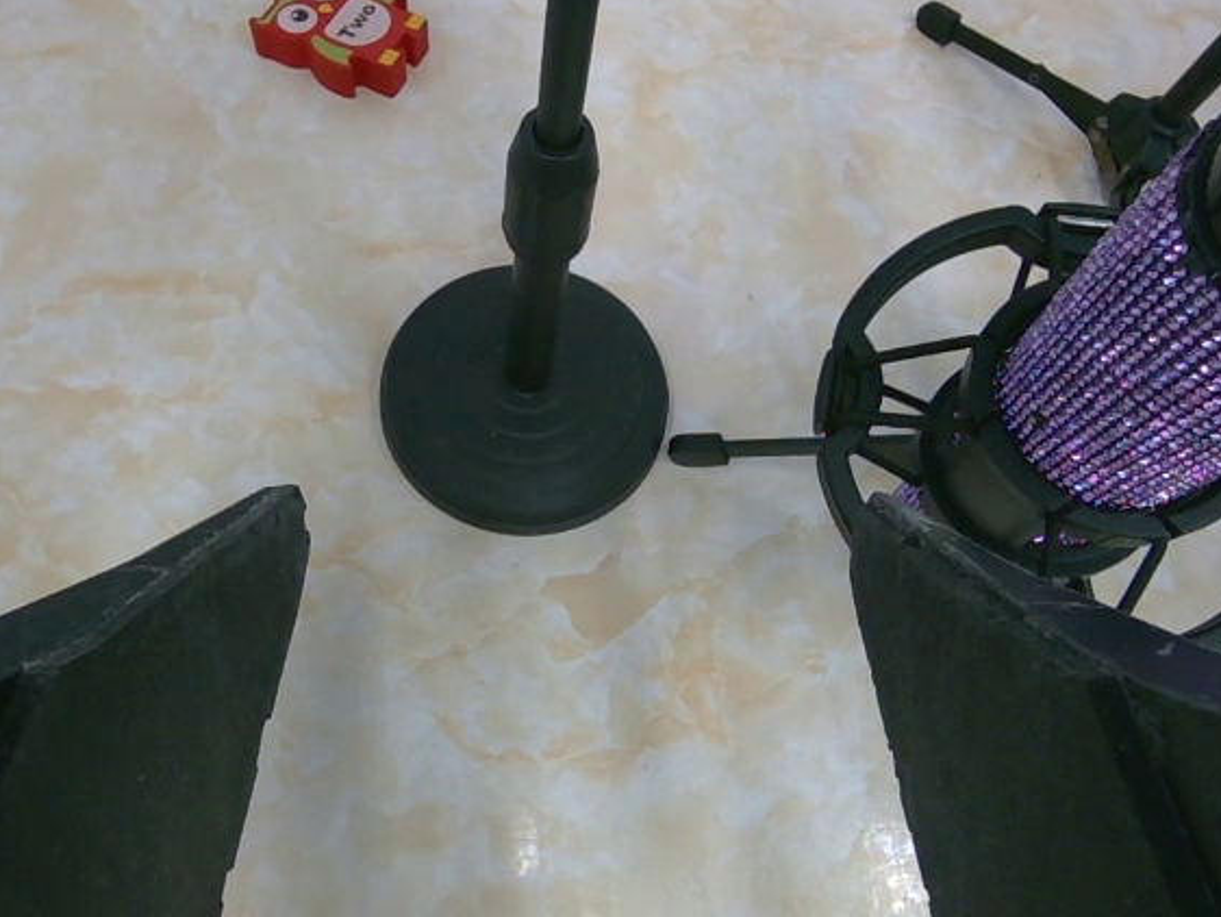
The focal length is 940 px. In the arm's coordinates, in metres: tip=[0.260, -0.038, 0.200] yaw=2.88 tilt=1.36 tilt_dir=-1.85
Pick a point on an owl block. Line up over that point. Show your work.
Owl block: at (340, 27)
Where the gripper would land: (522, 717)
Error right in the picture ≈ -0.091 m
Error up in the picture ≈ 0.289 m
Picture right, in the arm's axes = (cos(yaw), sin(yaw)) = (cos(2.88), sin(2.88)) = (-0.966, 0.259)
Picture up, in the arm's axes = (-sin(yaw), cos(yaw)) = (-0.259, -0.966)
Move = error right × picture right + error up × picture up = -0.091 × (-0.966, 0.259) + 0.289 × (-0.259, -0.966) = (0.013, -0.303) m
Goal = tip + move = (0.260, -0.038) + (0.013, -0.303) = (0.273, -0.341) m
Distance to move = √(0.013² + (-0.303)²) = 0.303 m
Already lined up (within 0.02 m)? 0.303 ≥ 0.02, so no
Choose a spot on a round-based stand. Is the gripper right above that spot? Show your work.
Round-based stand: at (524, 461)
Where the gripper would land: (522, 717)
Error right in the picture ≈ -0.002 m
Error up in the picture ≈ 0.085 m
Picture right, in the arm's axes = (cos(yaw), sin(yaw)) = (cos(2.88), sin(2.88)) = (-0.966, 0.259)
Picture up, in the arm's axes = (-sin(yaw), cos(yaw)) = (-0.259, -0.966)
Move = error right × picture right + error up × picture up = -0.002 × (-0.966, 0.259) + 0.085 × (-0.259, -0.966) = (-0.020, -0.083) m
Goal = tip + move = (0.260, -0.038) + (-0.020, -0.083) = (0.240, -0.121) m
Distance to move = √((-0.020)² + (-0.083)²) = 0.085 m
Lined up (within 0.02 m)? 0.085 ≥ 0.02, so no
